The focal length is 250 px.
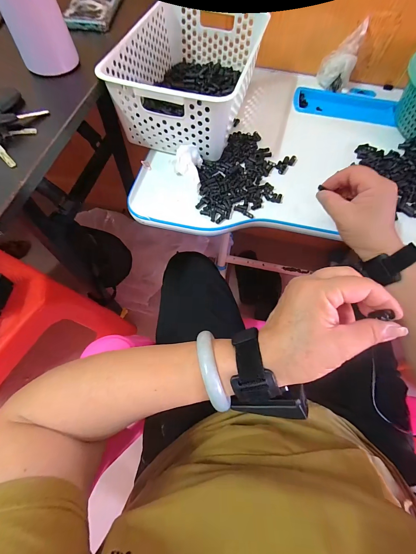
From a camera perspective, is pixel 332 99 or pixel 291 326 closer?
pixel 291 326

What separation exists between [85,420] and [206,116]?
15.69 inches

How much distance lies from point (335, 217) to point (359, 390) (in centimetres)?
27.9

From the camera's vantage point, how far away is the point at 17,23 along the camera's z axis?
1.058 ft

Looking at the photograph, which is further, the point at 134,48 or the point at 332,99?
the point at 332,99

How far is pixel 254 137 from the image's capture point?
0.470 meters

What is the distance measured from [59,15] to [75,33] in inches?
4.75

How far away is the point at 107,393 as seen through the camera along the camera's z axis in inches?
8.40

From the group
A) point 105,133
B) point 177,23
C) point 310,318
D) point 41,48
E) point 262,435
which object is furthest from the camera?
point 105,133

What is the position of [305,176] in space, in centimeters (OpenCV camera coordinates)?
(17.1, -17.7, 43.6)

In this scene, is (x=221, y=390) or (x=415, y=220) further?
(x=415, y=220)

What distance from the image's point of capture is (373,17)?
1.636ft

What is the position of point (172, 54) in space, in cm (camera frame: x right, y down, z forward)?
(-7.8, -49.4, 55.2)

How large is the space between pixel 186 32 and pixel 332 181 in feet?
1.597

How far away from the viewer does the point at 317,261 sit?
35.62 inches

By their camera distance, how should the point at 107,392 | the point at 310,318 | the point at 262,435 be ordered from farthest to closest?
the point at 262,435
the point at 107,392
the point at 310,318

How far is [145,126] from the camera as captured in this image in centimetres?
40.9

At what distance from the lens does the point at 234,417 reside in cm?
32.3

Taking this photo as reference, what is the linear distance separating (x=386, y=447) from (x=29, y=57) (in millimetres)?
753

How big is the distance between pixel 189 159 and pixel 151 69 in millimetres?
253

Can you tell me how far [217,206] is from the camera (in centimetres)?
38.9

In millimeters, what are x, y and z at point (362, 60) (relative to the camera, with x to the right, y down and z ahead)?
(340, -477, 548)

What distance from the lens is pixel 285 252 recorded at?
985mm
